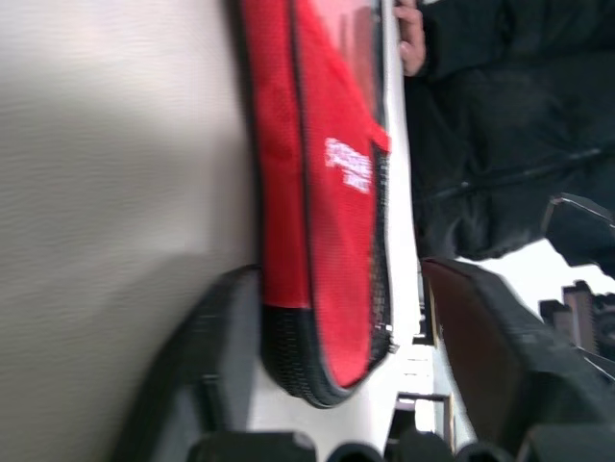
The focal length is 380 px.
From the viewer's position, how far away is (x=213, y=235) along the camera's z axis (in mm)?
92

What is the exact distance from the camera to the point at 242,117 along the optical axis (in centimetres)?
10.5

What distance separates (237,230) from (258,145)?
2.6 centimetres

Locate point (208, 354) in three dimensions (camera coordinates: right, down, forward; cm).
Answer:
(-1.9, 2.3, 7.1)

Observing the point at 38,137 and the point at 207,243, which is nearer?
the point at 38,137

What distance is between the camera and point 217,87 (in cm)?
9.6

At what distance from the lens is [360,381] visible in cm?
14.2

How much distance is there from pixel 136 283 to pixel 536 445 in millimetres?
72

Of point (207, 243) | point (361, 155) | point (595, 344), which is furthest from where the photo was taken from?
point (595, 344)

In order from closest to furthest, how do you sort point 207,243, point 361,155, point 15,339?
point 15,339 → point 207,243 → point 361,155

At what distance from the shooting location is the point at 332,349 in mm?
116

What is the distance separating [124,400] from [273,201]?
5.7 centimetres

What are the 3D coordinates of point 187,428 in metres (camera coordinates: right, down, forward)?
(-0.021, 0.034, 0.065)

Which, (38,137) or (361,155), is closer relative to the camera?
(38,137)

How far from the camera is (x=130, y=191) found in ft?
0.238

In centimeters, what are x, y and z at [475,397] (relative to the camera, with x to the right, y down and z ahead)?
(3.5, 3.5, 7.9)

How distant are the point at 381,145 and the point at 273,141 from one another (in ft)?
0.333

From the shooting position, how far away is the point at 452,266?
99 millimetres

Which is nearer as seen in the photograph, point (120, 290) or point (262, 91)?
point (120, 290)

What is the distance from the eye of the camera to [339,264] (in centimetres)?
12.4

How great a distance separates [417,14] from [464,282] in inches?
25.08

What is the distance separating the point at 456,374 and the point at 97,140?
89 millimetres

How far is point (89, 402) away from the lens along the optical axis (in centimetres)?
6.5
